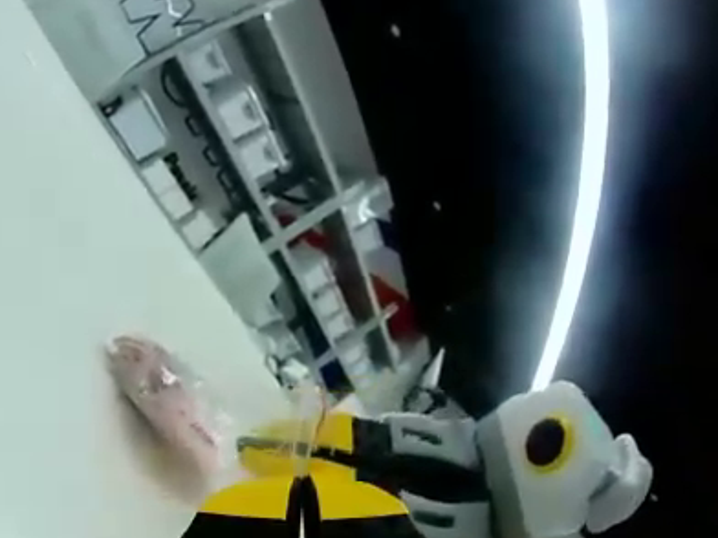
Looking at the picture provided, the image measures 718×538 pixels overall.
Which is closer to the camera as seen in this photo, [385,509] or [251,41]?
[385,509]

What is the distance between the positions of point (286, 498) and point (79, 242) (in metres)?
0.23

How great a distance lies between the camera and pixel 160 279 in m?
0.42

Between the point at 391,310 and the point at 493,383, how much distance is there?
187.4cm

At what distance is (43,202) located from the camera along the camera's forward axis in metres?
0.18

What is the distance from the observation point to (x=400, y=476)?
16.5 cm

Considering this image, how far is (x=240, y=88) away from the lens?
204.2 centimetres

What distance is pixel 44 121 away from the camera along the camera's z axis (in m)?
0.28

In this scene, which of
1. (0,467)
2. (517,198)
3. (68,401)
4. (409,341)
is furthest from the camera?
(409,341)

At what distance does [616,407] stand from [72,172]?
154.20 inches

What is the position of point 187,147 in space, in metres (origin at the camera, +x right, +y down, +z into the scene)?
(-1.215, -0.915, 2.563)

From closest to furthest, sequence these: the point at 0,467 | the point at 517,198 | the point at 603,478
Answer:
1. the point at 0,467
2. the point at 603,478
3. the point at 517,198

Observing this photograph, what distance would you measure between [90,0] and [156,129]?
1.04m

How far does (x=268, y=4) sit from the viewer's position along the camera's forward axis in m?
1.81

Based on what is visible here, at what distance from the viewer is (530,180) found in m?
2.55

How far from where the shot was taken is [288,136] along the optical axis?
2.92 meters

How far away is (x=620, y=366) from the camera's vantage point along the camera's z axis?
264.3 cm

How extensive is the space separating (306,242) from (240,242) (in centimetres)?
198.5

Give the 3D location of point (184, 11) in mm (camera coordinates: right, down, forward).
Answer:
(-1085, -1780, 2024)

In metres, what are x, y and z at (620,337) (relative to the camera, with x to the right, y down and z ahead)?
(2.074, 0.473, 2.530)

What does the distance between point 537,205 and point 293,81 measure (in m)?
1.87

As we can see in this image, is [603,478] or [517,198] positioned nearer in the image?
[603,478]

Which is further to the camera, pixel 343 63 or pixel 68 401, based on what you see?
pixel 343 63
